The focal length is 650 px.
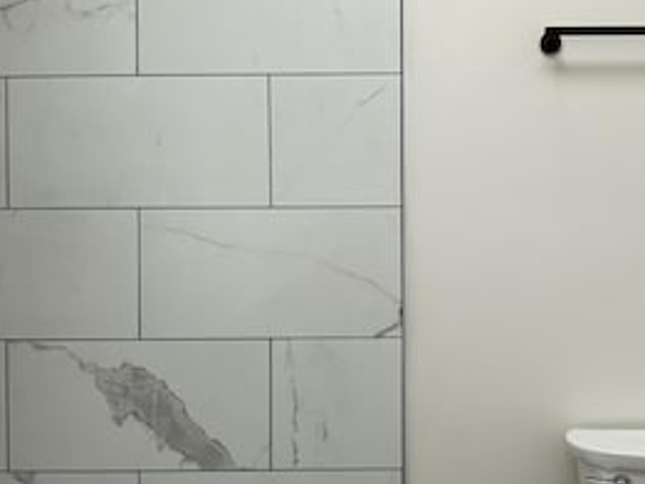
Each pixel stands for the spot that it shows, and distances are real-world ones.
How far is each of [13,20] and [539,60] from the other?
109 cm

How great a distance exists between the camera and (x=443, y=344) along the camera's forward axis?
1.34 m

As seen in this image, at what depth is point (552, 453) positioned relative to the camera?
1.29 m

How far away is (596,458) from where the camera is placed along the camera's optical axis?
3.74 feet

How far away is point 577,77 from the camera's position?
52.9 inches

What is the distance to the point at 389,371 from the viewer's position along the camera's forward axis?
1316mm

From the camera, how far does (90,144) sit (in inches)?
56.8

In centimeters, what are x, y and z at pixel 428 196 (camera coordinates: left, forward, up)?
(-24, 137, 9)

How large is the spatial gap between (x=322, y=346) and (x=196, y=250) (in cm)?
32

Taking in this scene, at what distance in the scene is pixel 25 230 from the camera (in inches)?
57.0

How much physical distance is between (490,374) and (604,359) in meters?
0.25

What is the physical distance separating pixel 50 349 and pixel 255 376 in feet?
1.39

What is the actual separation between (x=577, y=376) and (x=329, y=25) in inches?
35.3

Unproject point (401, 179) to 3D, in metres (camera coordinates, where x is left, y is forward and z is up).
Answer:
(-0.18, 1.35, 0.12)

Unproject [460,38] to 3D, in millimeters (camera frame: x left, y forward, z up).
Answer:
(-308, 1389, 427)

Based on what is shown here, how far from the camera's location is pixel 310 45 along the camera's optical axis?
4.56 ft

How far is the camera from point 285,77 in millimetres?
1391

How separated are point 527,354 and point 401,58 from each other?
2.22ft
